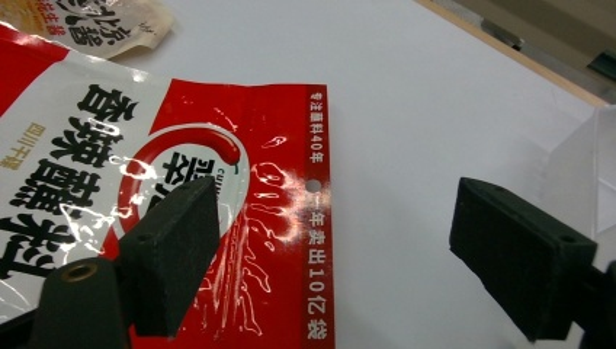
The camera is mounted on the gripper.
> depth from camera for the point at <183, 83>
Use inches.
8.0 inches
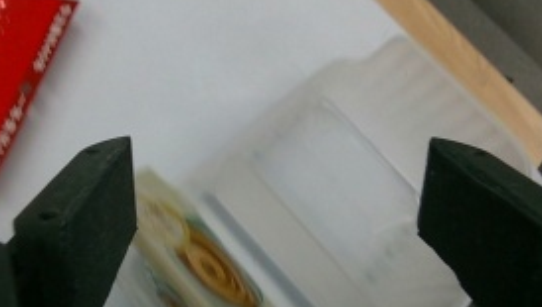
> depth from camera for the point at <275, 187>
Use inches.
12.5 inches
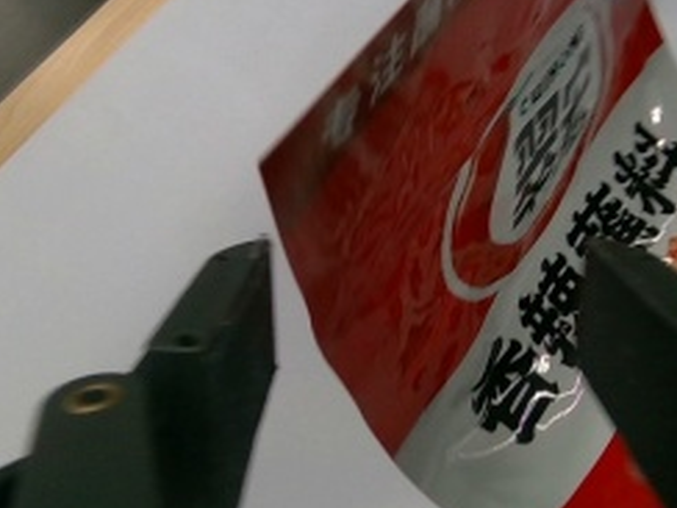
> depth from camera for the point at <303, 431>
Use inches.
9.7 inches
